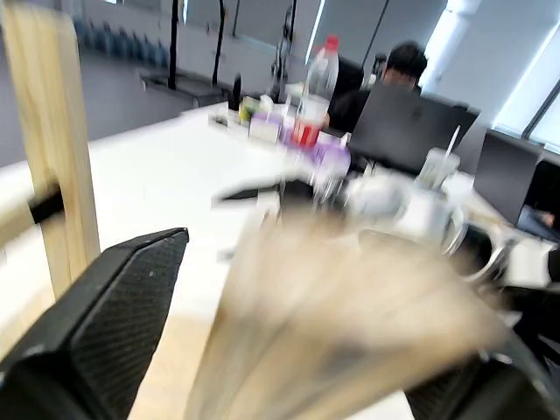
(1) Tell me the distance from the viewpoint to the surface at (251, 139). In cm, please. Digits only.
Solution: 88.7
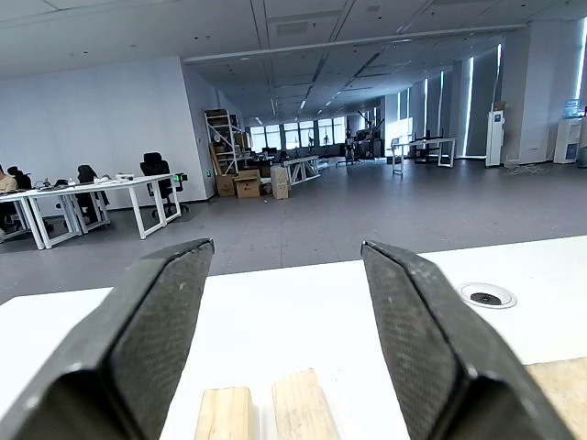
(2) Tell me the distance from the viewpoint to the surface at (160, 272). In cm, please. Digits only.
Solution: 6.8
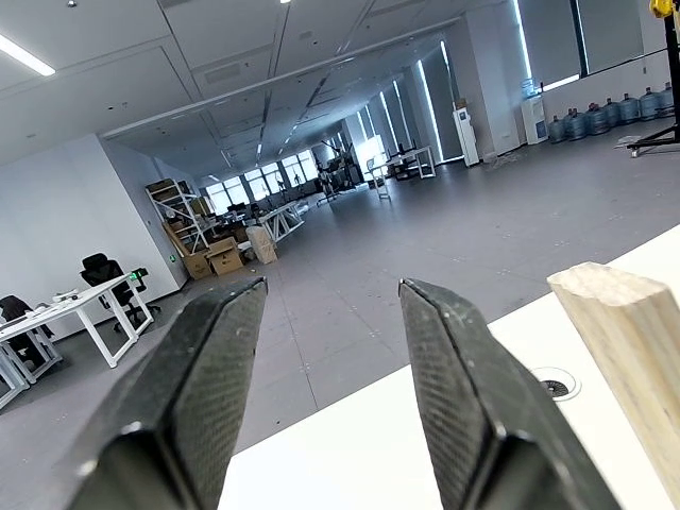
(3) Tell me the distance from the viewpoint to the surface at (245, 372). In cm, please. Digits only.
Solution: 8.3
